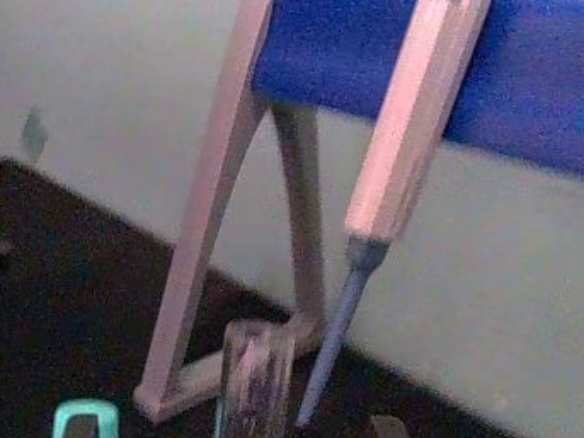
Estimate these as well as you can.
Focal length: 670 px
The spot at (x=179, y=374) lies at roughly 18 inches from the camera.
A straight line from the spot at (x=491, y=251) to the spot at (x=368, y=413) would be 5 inches long.
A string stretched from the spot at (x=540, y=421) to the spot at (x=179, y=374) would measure 9 inches.
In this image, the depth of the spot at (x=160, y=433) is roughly 16 inches.
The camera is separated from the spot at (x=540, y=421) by 18 inches.
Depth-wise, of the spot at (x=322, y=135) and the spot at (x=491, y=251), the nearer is the spot at (x=491, y=251).
